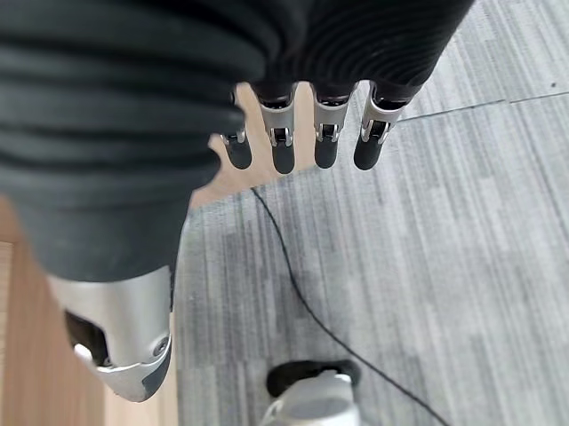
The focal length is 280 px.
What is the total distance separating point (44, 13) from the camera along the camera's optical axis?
3.5cm

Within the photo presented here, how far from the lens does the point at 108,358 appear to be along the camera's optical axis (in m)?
0.07

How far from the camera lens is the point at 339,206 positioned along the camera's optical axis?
0.63m

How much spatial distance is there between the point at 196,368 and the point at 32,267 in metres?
0.41

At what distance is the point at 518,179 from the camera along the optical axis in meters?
0.58

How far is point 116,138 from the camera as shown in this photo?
4.5 centimetres

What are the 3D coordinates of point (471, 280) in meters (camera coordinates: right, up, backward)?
(0.403, -0.104, -0.556)

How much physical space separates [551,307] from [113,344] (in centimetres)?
74.3

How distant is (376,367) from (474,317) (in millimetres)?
214

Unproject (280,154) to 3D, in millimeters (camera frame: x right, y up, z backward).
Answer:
(6, 47, -178)

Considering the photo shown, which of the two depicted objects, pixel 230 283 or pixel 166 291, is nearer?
pixel 166 291

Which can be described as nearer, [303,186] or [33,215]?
[33,215]

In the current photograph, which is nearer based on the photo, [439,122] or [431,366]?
[431,366]

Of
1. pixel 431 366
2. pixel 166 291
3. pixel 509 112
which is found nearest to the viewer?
pixel 166 291

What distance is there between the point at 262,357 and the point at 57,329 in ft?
1.39

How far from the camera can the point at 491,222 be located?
57.4cm

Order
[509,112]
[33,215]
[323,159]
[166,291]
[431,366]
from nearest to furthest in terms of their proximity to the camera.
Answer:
[33,215] → [166,291] → [323,159] → [431,366] → [509,112]

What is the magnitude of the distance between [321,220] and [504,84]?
0.53 metres

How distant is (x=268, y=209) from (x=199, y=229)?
173 millimetres

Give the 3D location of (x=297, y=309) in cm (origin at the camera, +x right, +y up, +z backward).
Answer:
(5.7, -17.4, -59.4)

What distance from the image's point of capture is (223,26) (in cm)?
4.9

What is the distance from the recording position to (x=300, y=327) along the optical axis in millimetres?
584

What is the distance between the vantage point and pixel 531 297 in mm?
531
